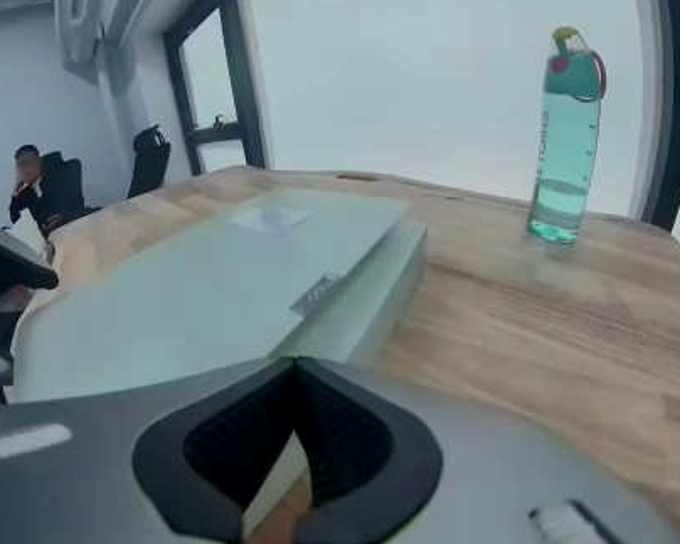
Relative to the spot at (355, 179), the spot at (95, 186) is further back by 1076mm.
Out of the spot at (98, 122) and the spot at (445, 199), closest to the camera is the spot at (445, 199).
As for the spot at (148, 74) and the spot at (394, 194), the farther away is the spot at (148, 74).
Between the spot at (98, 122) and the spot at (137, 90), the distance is 781mm.
